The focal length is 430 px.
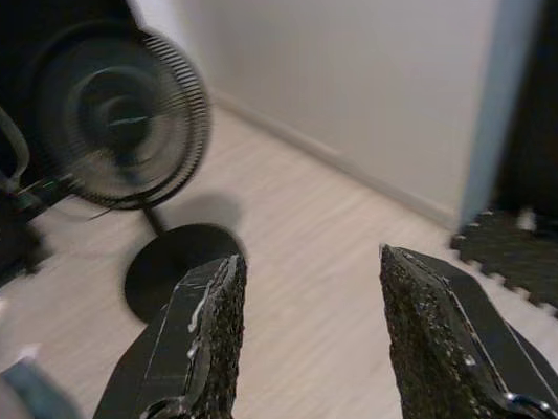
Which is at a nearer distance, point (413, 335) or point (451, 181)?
point (413, 335)

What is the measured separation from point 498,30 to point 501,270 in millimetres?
474

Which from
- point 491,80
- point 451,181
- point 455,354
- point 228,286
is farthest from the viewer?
point 451,181

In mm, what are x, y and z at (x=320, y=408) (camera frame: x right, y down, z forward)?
(82, 389, 819)

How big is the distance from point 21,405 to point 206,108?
1.948 feet

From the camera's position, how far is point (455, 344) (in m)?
0.066

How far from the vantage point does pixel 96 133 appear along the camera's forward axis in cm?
80.2

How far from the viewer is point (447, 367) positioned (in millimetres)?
67

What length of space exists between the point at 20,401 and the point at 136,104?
1.758ft

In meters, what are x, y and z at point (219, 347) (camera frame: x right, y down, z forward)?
(-0.011, 0.025, 0.077)

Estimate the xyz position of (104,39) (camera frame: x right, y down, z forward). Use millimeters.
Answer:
(-305, -297, 748)

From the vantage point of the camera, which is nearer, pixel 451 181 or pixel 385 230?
pixel 451 181

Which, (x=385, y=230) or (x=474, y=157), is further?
(x=385, y=230)

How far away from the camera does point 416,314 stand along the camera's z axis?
3.20 inches

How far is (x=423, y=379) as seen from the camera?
7.8 centimetres

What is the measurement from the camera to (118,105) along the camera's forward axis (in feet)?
2.640

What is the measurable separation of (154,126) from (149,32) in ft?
0.554

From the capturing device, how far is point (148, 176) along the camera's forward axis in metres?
0.856

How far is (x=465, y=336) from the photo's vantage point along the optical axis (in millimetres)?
67

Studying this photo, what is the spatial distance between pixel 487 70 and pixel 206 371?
84.7 centimetres

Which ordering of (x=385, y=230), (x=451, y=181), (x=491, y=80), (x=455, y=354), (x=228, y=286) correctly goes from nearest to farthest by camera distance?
(x=455, y=354), (x=228, y=286), (x=491, y=80), (x=451, y=181), (x=385, y=230)

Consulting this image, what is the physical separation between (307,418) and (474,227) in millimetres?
568

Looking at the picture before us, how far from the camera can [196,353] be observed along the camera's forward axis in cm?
6.7
